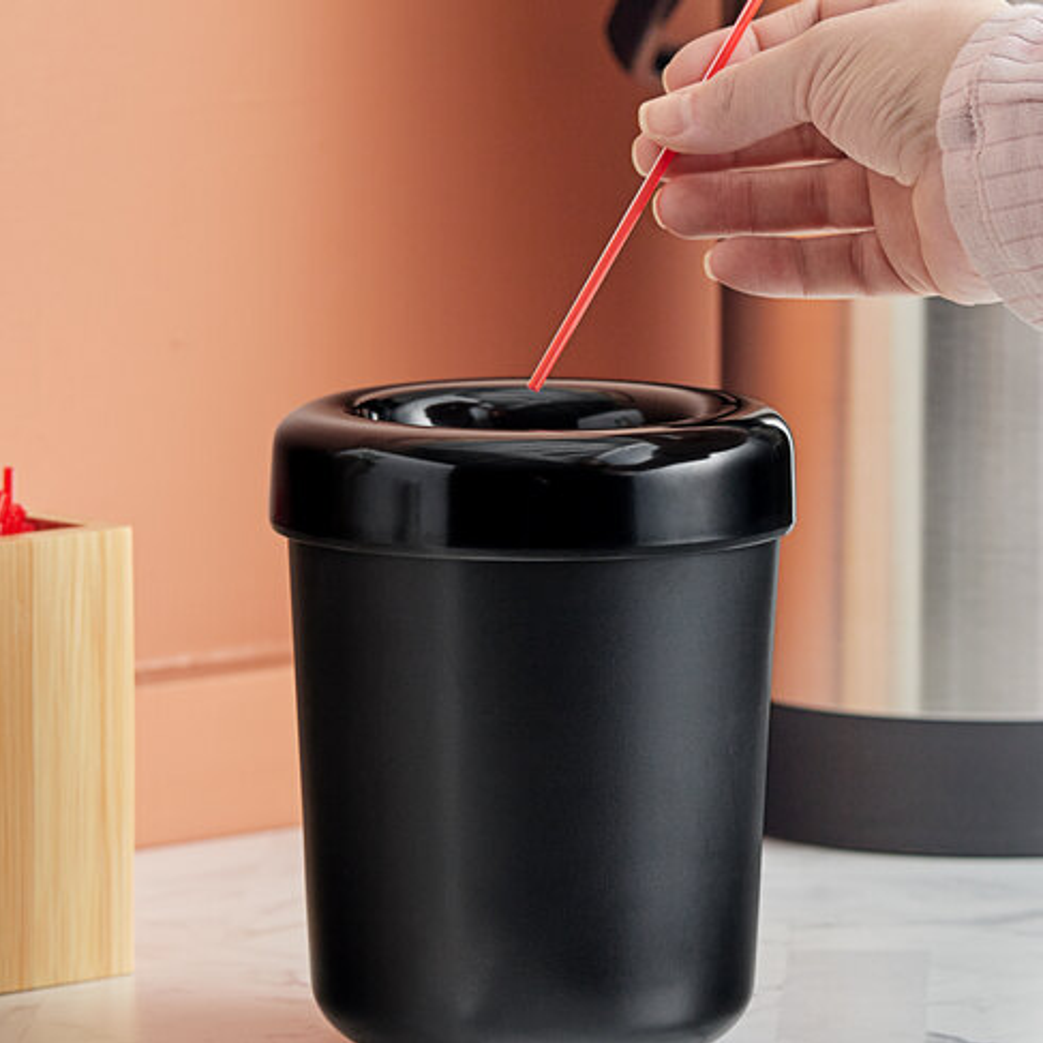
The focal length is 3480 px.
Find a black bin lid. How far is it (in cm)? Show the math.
Pixel: (534, 470)
Endpoints: (273, 470), (791, 470)
Apparent span = 791 - 273 = 518 px
Actual span: about 14.3 cm
Distance from the camera = focal length * actual span / apparent span = 3480 * 14.3 / 518 = 96.1 cm
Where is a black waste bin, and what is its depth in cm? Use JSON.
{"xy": [530, 709], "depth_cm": 97.0}
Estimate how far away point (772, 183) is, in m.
1.127
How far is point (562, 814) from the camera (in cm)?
97.8
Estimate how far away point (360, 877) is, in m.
1.004
